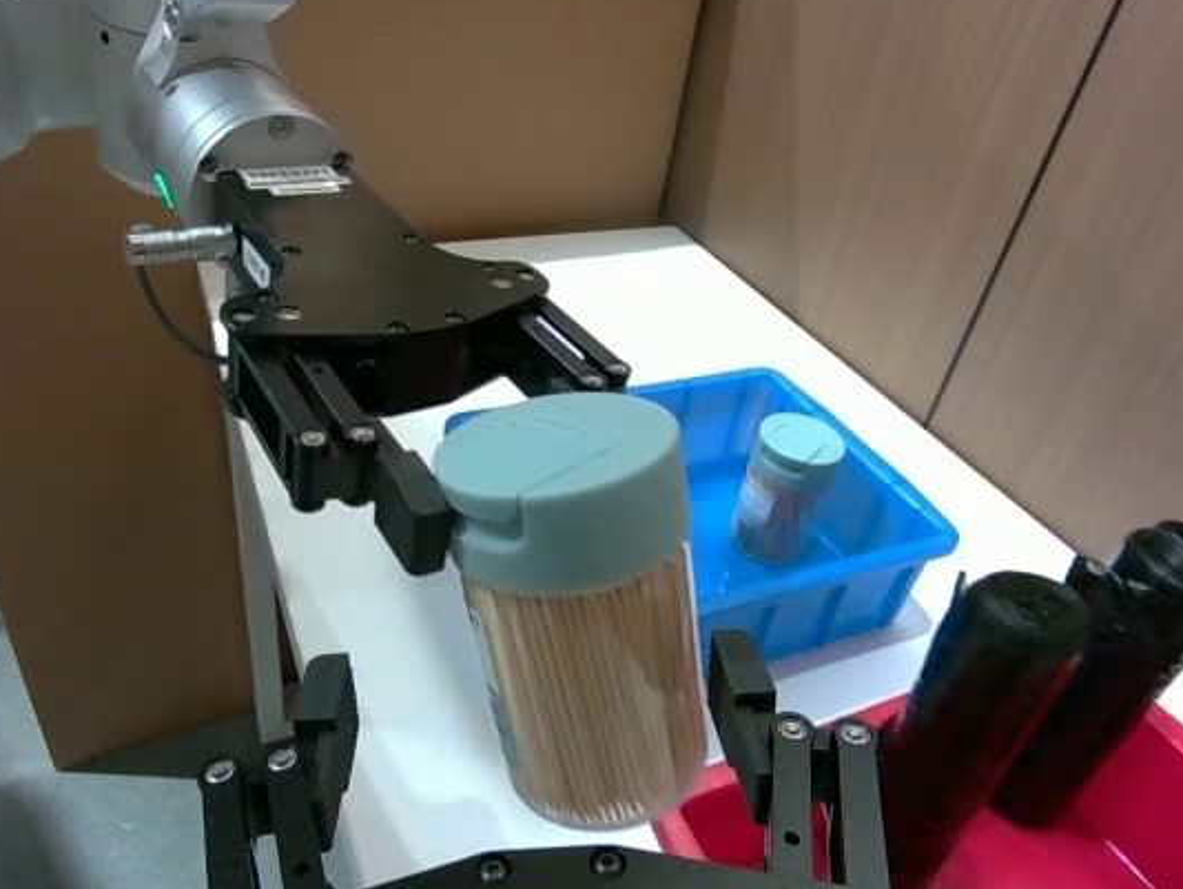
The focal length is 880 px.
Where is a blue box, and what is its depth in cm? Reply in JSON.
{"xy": [873, 528], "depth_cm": 51.0}
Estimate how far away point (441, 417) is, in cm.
61.5
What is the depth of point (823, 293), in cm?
75.9
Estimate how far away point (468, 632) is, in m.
0.466
